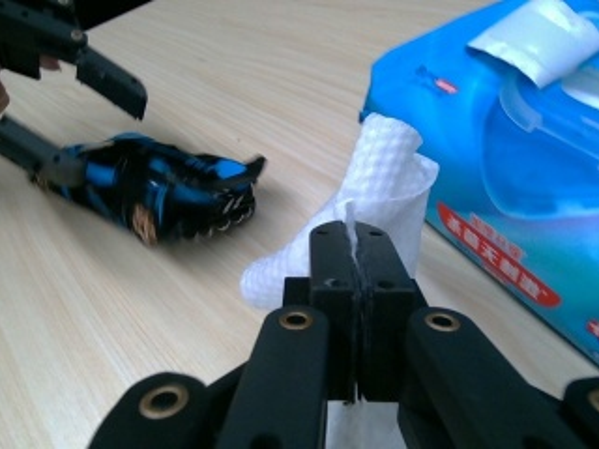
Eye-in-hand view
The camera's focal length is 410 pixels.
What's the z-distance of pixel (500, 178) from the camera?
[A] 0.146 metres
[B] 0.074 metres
[A] 0.146 metres

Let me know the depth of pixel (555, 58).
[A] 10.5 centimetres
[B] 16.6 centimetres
[B] 16.6 centimetres

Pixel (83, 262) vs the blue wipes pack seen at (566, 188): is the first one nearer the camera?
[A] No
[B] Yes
[A] No

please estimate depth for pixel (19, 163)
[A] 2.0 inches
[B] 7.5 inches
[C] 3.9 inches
[B] 7.5 inches

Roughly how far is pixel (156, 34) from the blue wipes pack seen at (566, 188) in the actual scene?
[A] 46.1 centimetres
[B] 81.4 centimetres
[A] 46.1 centimetres

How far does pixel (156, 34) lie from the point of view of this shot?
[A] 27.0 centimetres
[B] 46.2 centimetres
[B] 46.2 centimetres

